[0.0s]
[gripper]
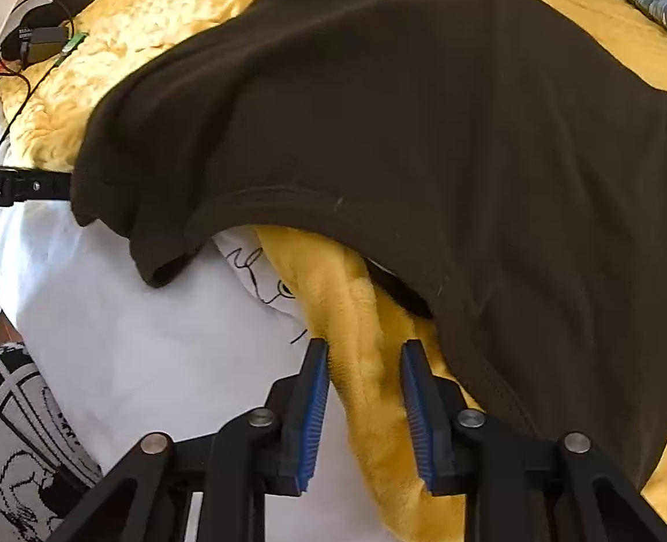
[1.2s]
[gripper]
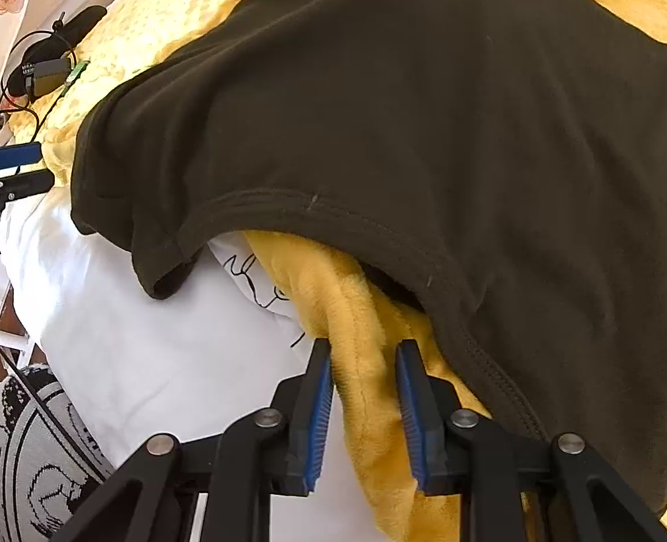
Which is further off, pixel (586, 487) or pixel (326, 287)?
pixel (326, 287)
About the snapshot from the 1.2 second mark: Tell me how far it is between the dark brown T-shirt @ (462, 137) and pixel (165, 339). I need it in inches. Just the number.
8.3
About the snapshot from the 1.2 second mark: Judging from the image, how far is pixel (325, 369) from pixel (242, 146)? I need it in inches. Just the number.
4.4
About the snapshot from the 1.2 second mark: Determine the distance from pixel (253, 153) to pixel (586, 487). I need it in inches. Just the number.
6.8
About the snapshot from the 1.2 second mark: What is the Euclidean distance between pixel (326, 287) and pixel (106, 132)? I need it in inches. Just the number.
7.0
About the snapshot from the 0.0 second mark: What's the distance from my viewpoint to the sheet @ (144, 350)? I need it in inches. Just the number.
7.9
